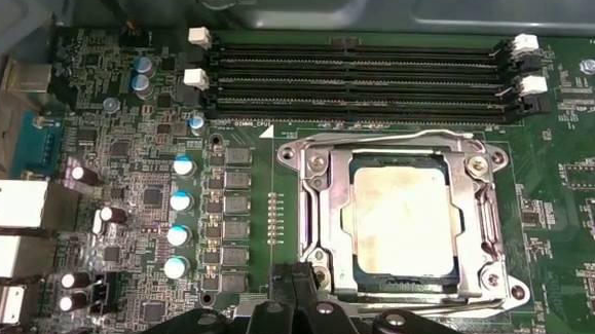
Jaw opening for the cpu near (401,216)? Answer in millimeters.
Width-wise, the cpu near (401,216) comes in at 44 millimeters.
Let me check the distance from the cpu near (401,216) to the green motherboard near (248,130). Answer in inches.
The distance of the cpu near (401,216) from the green motherboard near (248,130) is about 2.9 inches.
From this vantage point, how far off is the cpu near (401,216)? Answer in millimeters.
The z-distance from the camera to the cpu near (401,216) is 166 millimeters.
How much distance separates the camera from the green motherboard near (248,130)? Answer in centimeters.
The z-distance from the camera to the green motherboard near (248,130) is 18.5 centimeters.
